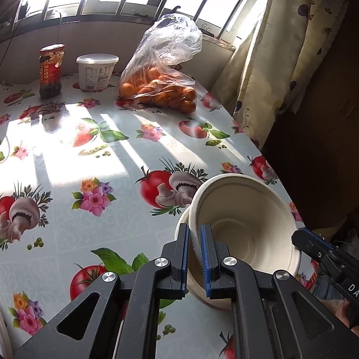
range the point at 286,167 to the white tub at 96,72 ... 105 centimetres
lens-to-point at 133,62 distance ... 32 centimetres
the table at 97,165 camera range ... 23 centimetres
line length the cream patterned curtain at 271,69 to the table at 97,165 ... 57 centimetres
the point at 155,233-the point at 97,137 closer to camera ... The point at 155,233
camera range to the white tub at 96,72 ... 33 centimetres
